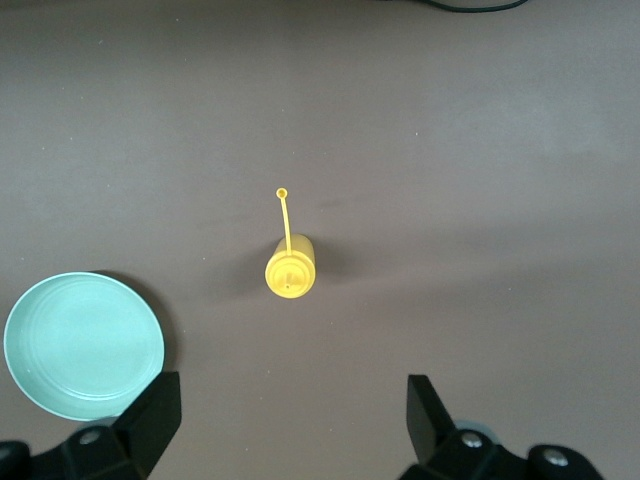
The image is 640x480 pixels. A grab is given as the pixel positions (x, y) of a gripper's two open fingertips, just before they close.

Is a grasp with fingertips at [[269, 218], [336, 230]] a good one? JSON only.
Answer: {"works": false, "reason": "off_balance"}

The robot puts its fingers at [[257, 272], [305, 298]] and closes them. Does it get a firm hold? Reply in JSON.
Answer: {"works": true}

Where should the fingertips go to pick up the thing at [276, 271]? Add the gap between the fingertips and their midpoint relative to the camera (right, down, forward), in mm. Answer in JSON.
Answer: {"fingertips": [[263, 245], [327, 269]], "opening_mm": 68, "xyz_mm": [-27, 16, 386]}

